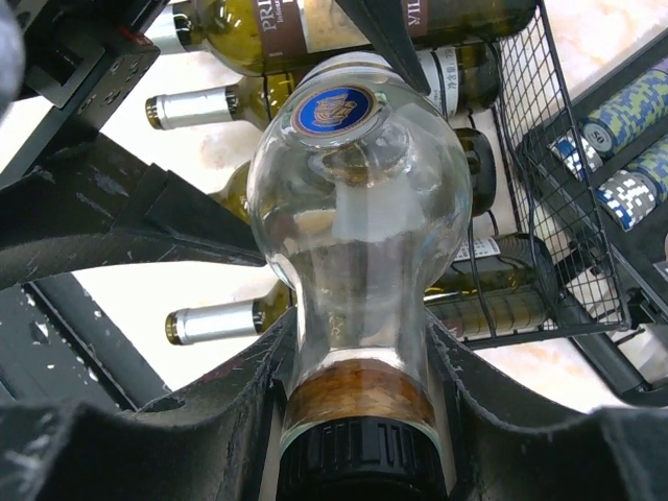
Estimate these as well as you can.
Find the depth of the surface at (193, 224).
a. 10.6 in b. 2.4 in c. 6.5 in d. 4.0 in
c. 6.5 in
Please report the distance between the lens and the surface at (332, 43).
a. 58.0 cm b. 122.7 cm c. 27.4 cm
c. 27.4 cm
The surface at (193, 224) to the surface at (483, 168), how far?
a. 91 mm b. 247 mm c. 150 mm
b. 247 mm
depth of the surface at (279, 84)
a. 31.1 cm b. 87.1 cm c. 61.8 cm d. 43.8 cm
a. 31.1 cm
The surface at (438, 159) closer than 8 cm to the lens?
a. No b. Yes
a. No
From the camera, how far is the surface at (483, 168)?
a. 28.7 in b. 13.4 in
b. 13.4 in
